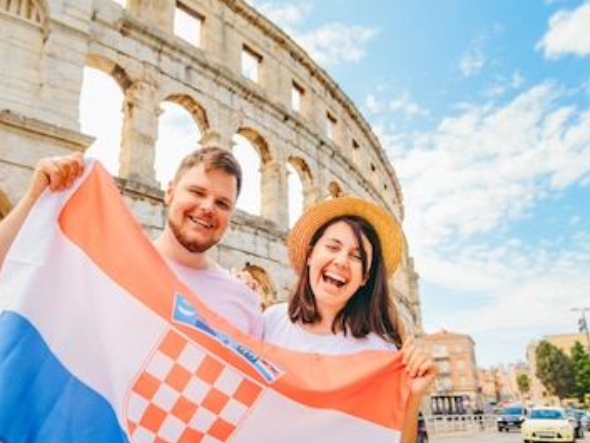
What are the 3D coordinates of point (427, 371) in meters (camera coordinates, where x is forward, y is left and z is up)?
(2.00, -0.58, -0.68)

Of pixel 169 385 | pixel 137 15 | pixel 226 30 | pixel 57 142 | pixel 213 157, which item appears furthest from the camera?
pixel 226 30

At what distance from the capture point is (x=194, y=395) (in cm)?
170

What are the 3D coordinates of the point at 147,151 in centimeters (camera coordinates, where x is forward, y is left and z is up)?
(1241, 421, 195)

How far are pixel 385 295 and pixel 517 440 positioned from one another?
73.6 feet

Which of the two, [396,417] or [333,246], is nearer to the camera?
[396,417]

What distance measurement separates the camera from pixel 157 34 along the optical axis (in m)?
13.6

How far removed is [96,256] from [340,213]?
4.42 feet

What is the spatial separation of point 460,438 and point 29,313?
2367 centimetres

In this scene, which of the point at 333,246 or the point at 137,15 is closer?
the point at 333,246

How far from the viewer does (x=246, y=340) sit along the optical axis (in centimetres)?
187

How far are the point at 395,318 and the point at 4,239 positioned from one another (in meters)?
1.86

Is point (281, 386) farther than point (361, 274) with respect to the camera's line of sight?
No

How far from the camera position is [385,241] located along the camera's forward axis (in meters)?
2.62

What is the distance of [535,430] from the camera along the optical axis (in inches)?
722

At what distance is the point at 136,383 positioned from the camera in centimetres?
163

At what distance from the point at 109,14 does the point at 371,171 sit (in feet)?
56.4

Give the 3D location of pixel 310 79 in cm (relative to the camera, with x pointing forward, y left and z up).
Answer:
(2078, -57, 634)

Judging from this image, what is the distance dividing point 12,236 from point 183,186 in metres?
0.76

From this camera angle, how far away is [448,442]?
18.9 metres

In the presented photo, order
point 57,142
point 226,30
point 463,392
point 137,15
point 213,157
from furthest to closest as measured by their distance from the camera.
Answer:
point 463,392
point 226,30
point 137,15
point 57,142
point 213,157

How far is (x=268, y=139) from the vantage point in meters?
16.5

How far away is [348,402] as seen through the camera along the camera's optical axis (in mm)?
1870
